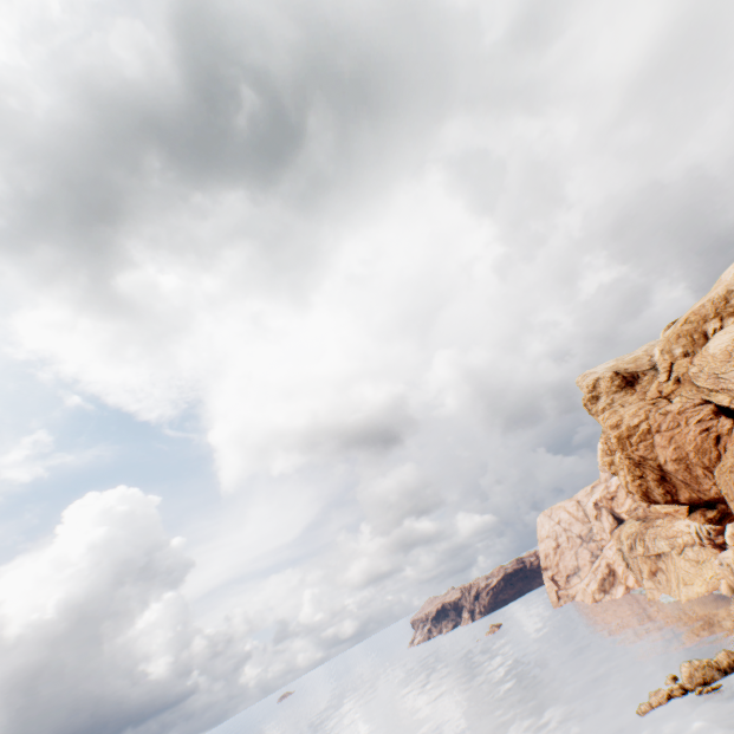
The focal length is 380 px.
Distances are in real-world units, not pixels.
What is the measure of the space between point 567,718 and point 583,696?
5957 mm

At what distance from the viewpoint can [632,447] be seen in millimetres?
50493

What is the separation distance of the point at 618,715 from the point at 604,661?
22.1m

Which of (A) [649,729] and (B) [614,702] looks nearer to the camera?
(A) [649,729]

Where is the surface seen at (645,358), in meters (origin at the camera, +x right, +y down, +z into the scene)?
(45.79, -1.23, 62.27)

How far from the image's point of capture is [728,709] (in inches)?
1808

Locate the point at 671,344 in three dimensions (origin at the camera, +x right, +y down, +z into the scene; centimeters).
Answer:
(4317, -307, 5373)

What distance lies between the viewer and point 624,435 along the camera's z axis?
51.5 metres

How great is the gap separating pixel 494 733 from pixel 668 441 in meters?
65.2

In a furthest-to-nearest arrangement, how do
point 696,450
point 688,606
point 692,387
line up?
point 688,606 → point 692,387 → point 696,450

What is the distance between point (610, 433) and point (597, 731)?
142ft

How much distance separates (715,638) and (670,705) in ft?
58.6

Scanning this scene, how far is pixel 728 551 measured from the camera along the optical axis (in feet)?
240

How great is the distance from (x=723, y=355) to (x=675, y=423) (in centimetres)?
987

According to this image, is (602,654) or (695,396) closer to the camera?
(695,396)

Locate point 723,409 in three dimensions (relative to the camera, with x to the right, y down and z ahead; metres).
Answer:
(40.59, 4.92, 43.16)

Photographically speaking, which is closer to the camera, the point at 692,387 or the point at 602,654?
the point at 692,387

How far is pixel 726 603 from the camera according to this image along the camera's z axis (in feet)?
234

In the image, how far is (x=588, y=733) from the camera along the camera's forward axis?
5586cm

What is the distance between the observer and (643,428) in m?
49.9

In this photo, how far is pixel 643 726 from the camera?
51023mm

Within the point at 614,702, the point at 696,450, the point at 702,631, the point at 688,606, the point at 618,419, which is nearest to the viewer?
the point at 696,450

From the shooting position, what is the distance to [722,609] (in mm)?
69818
